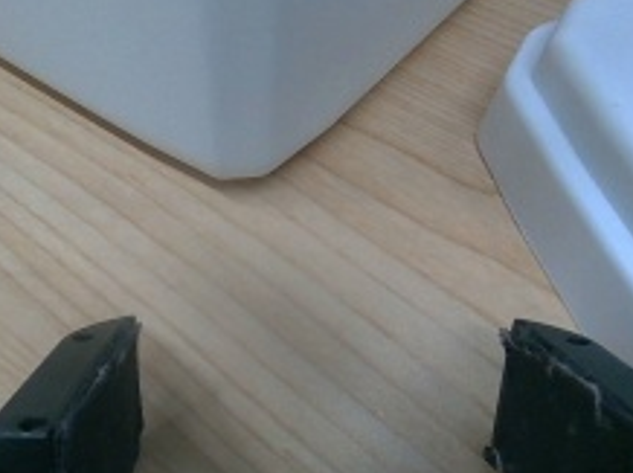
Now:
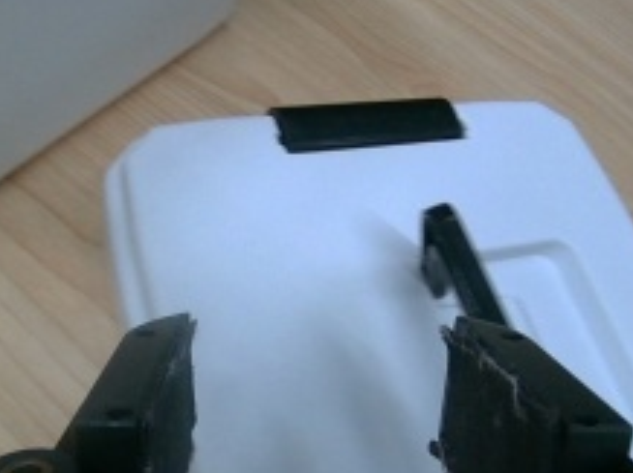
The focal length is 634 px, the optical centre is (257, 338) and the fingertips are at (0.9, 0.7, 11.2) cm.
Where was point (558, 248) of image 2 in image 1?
out of view
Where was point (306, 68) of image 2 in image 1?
out of view
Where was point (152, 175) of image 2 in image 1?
[606, 47]
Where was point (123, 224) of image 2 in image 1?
[558, 129]
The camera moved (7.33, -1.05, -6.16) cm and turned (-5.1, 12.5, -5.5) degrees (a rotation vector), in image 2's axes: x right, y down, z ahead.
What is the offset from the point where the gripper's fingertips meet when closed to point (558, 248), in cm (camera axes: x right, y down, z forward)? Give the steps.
In image 1: out of view, so can't triangulate
Depth ≈ 21.1 cm
Right of the camera = (x - centre x) * depth / focal length = (558 - 257) * 21.1 / 634 = 10.0 cm
Down from the camera = (y - centre y) * depth / focal length = (248 - 338) * 21.1 / 634 = -3.0 cm
Offset = (right, down, depth) - fingertips = (10.0, -3.0, 21.1) - (0.9, 0.7, 11.2) = (9.1, -3.7, 9.9) cm
Would the fingertips close on that exact spot? no
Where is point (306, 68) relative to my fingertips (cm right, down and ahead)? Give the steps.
In image 1: out of view, so can't triangulate
Depth ≈ 25.5 cm
Right of the camera = (x - centre x) * depth / focal length = (306 - 257) * 25.5 / 634 = 2.0 cm
Down from the camera = (y - centre y) * depth / focal length = (68 - 338) * 25.5 / 634 = -10.9 cm
Offset = (right, down, depth) - fingertips = (2.0, -10.9, 25.5) - (0.9, 0.7, 11.2) = (1.1, -11.6, 14.3) cm
Would the fingertips close on that exact spot? no
